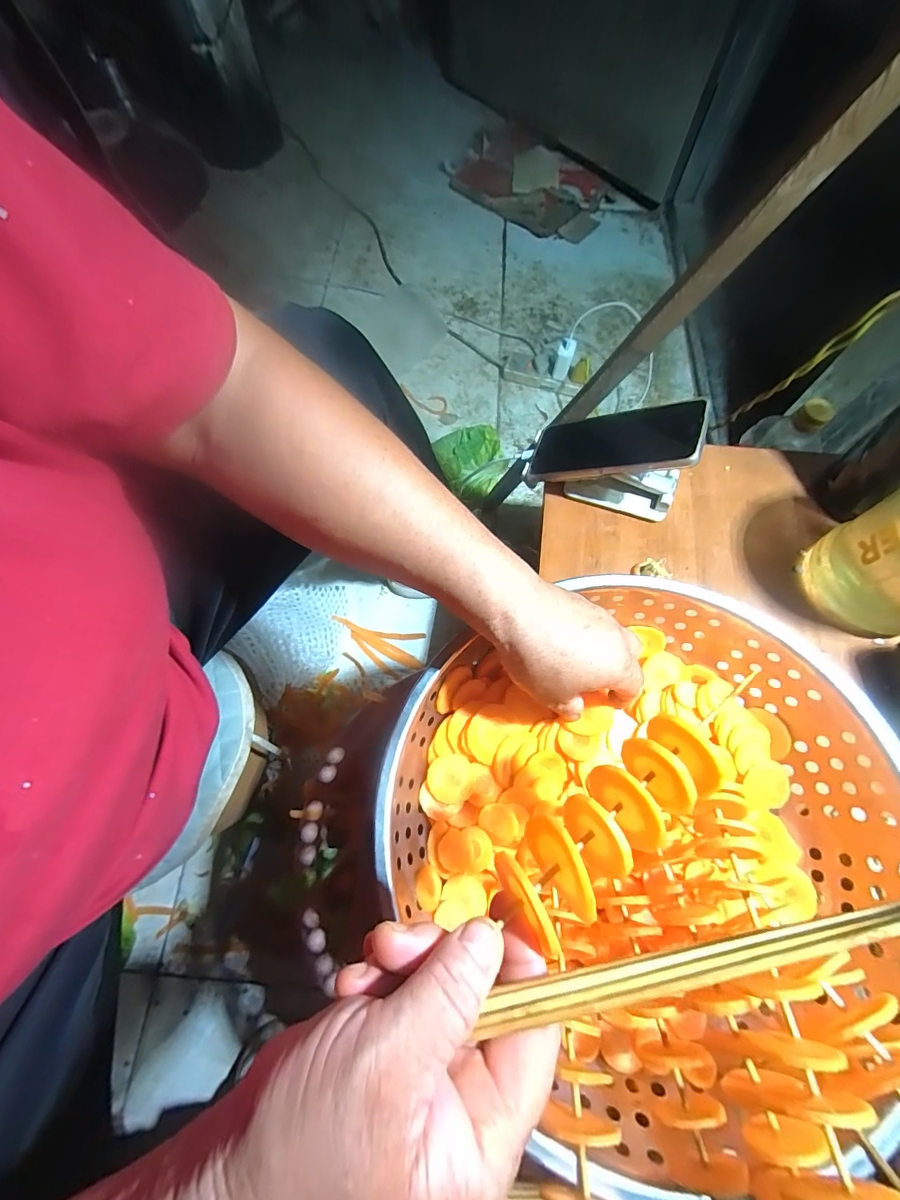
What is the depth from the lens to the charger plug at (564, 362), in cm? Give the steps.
Edge pixels: (570, 337), (557, 381)
Real size parallel to the image plane ≈ 8.7 cm
Apparent size = √((570 − 557)² + (381 − 337)²) = 46 px
Focal length ≈ 440 px
Depth = focal length × real size / apparent size = 440 × 8.7 / 46 = 83.2 cm
